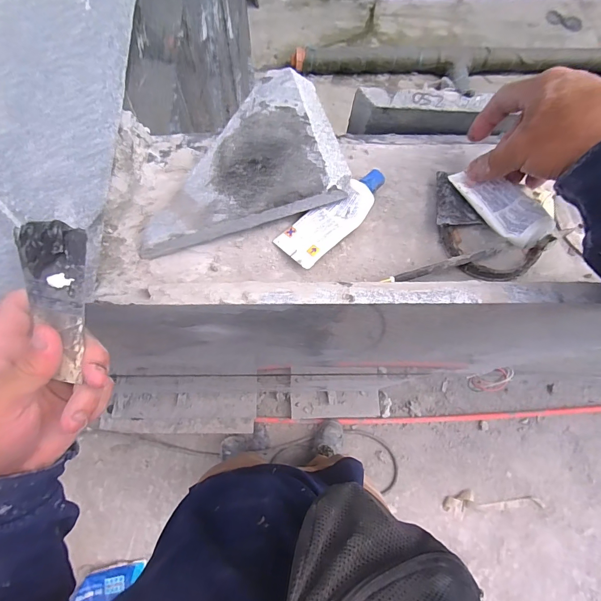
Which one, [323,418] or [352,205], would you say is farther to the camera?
[323,418]

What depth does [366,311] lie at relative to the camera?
1.429 metres

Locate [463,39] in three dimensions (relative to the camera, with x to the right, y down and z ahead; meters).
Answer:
(0.786, -1.256, 1.833)

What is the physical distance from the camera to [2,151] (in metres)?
0.287

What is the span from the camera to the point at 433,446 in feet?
4.358

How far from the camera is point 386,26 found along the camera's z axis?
185.5 centimetres

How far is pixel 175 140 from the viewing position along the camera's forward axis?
352 mm

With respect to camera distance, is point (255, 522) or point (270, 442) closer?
point (255, 522)

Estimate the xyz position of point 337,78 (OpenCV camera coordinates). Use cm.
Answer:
(16.8, -102.1, 172.7)

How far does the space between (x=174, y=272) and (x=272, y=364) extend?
107.9 centimetres

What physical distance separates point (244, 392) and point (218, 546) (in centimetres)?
103.4

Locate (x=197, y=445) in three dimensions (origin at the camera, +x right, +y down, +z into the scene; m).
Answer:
(-0.392, 0.553, 1.308)

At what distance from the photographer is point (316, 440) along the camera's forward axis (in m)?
1.265

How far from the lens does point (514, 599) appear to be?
1.131 meters

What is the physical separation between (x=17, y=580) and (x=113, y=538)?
119.5cm

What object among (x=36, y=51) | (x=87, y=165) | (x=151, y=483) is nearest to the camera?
(x=87, y=165)

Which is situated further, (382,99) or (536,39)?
(536,39)

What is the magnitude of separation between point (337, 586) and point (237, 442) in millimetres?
1127

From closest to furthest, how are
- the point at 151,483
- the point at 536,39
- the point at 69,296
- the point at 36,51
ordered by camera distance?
the point at 69,296
the point at 36,51
the point at 151,483
the point at 536,39

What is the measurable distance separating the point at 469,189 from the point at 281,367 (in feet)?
3.707

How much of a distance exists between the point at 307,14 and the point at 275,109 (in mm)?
1892

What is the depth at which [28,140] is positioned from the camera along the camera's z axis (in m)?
0.291

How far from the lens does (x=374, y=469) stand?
4.255ft
